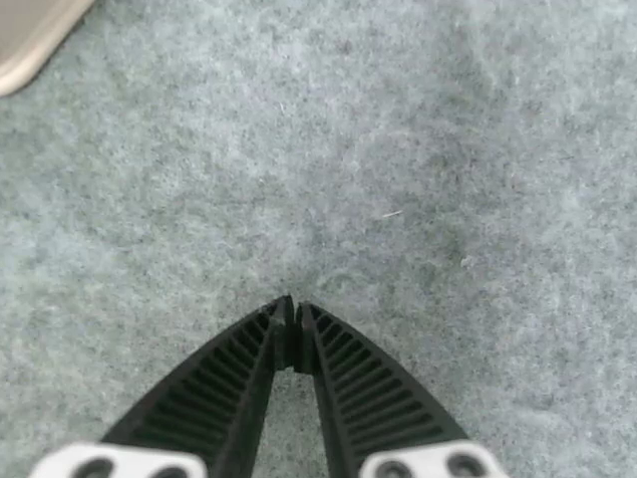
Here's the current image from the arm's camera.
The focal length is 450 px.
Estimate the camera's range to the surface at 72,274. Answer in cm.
Approx. 13.3 cm.
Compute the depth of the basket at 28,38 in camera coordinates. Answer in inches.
Approx. 4.8 in.
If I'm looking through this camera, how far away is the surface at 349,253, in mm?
Approx. 148 mm.
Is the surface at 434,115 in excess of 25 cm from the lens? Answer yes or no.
No.
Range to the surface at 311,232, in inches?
Approx. 5.8 in.
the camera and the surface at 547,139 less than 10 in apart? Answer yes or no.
Yes.
